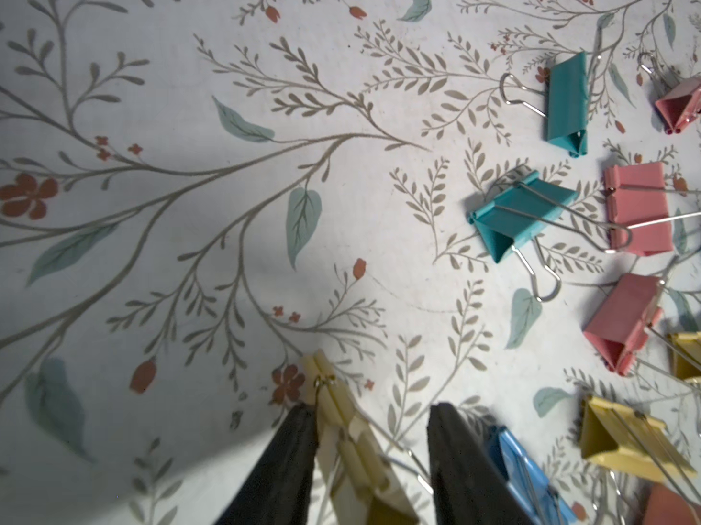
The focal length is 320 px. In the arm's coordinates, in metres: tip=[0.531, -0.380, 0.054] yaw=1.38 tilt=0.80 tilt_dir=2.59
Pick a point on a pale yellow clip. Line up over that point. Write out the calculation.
Pale yellow clip: at (341, 423)
Spot straight below the gripper: (367, 419)
Gap right in the image ≈ -0.009 m
Gap up in the image ≈ 0.000 m
Image right, in the arm's axes = (cos(yaw), sin(yaw)) = (cos(1.38), sin(1.38)) = (0.190, 0.982)
Image up, in the arm's axes = (-sin(yaw), cos(yaw)) = (-0.982, 0.190)
Move = gap right × image right + gap up × image up = -0.009 × (0.190, 0.982) + 0.000 × (-0.982, 0.190) = (-0.002, -0.009) m
New position = tip + move = (0.531, -0.380) + (-0.002, -0.009) = (0.529, -0.389) m
Distance to move = √((-0.002)² + (-0.009)²) = 0.009 m
Lined up already (within 0.02 m)? 0.009 < 0.02, so yes
